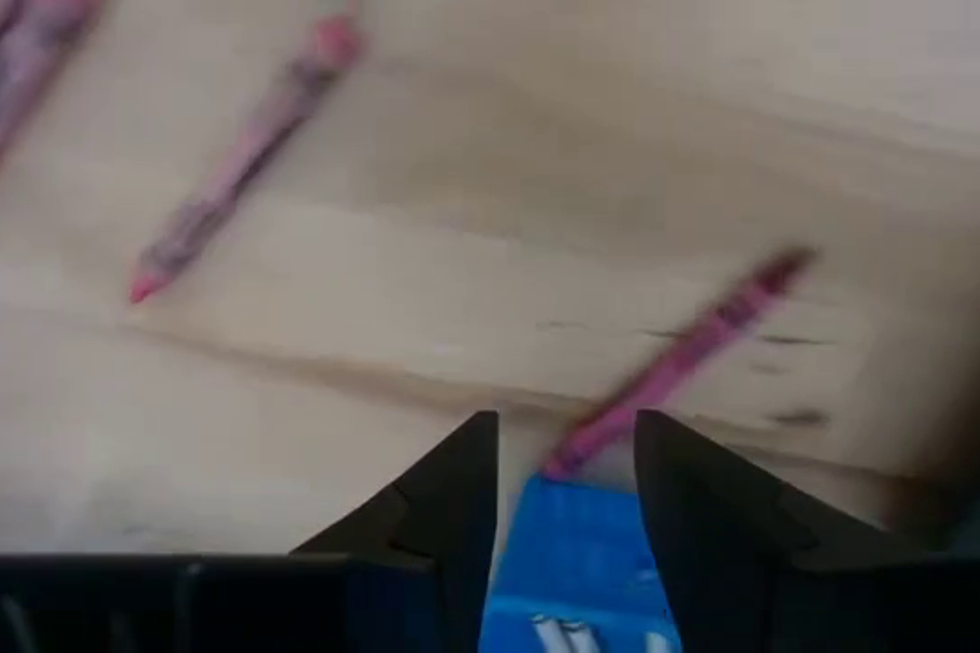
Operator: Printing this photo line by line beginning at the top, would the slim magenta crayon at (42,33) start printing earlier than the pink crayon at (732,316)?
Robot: Yes.
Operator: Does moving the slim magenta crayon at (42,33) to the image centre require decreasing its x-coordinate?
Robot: No.
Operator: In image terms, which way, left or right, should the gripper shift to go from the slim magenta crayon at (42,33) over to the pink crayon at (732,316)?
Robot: Right.
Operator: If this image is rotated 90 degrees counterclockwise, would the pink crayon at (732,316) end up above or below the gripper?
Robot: Above.
